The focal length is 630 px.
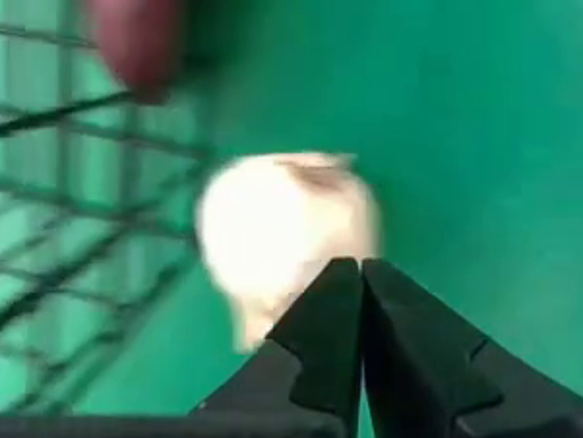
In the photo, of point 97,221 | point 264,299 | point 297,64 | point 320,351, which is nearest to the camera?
point 320,351

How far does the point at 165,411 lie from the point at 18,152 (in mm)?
103

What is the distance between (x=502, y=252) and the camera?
0.545 feet

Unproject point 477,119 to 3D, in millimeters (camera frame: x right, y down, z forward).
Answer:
(48, -26, 159)

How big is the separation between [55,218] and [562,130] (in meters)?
0.164

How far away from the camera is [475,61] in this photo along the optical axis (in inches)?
6.11

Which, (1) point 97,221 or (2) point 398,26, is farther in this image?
(1) point 97,221

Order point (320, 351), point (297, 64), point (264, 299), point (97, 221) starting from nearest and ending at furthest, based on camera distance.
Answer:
point (320, 351)
point (264, 299)
point (297, 64)
point (97, 221)

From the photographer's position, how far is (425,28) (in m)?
0.158

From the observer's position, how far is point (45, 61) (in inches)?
8.00

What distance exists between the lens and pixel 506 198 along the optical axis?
0.530 ft

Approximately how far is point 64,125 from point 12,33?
3.5cm

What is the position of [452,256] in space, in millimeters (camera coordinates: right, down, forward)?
(44, 10, 171)

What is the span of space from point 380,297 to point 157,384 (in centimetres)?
15.2

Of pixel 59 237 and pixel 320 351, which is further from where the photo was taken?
pixel 59 237

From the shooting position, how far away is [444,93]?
160 millimetres

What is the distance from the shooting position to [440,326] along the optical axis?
0.258 ft

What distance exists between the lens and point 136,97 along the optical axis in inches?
6.82

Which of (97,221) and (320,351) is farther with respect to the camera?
(97,221)

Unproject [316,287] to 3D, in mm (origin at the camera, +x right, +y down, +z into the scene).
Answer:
(4, 10, 92)

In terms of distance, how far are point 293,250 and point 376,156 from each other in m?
0.043

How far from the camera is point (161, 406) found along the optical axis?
223mm

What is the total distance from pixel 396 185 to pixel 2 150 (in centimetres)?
13.9
